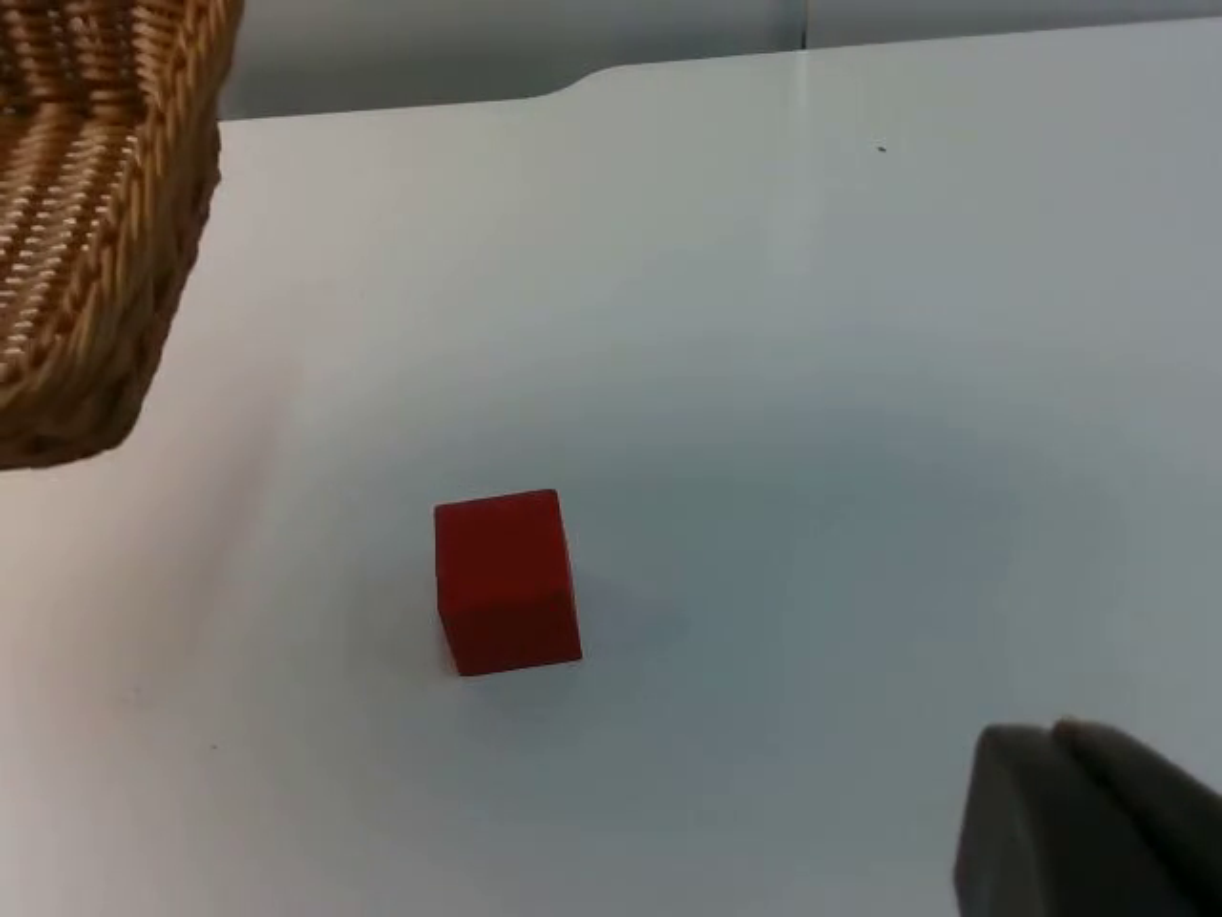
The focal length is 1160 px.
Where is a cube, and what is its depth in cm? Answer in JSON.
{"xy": [506, 606], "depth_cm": 42.3}
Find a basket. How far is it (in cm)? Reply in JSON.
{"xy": [107, 81], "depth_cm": 39.3}
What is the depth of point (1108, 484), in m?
0.49
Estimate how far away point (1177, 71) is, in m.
0.70
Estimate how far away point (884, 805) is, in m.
0.40
